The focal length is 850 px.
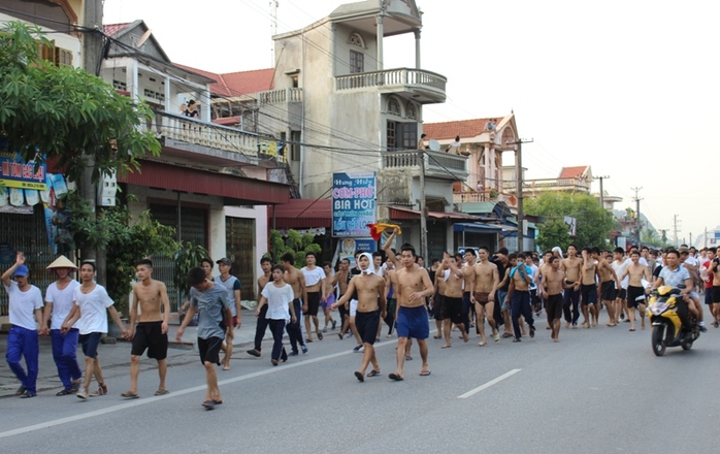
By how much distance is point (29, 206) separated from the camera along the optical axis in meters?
15.8

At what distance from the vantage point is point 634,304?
18.8 m

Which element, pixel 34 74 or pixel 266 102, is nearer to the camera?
pixel 34 74

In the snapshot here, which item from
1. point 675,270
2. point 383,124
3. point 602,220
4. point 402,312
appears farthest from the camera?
point 602,220

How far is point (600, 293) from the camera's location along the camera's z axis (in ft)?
65.3

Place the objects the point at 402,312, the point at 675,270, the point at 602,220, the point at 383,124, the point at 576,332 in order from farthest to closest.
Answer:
the point at 602,220 > the point at 383,124 > the point at 576,332 > the point at 675,270 > the point at 402,312

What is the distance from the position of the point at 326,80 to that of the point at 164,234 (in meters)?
21.3

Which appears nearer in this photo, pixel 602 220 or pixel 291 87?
pixel 291 87

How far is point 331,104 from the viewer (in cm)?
3725

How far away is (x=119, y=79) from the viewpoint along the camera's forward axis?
23484 mm

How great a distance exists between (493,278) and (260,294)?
15.2ft

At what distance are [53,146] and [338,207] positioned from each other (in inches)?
652

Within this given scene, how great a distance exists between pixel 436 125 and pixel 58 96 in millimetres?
40810

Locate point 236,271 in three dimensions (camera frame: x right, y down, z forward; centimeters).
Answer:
(-394, 144, 2712)

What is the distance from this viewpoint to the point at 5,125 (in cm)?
1211

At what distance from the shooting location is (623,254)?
20656 millimetres

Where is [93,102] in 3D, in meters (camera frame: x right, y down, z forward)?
(-3.79, -1.77, 12.05)

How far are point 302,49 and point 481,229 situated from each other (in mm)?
11871

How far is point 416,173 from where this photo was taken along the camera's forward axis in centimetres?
3609

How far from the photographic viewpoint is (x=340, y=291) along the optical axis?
63.9 feet

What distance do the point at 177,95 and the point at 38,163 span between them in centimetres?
1186

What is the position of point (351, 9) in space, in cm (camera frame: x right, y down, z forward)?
(-37, -928, 3625)

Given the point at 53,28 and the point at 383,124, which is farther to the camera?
the point at 383,124
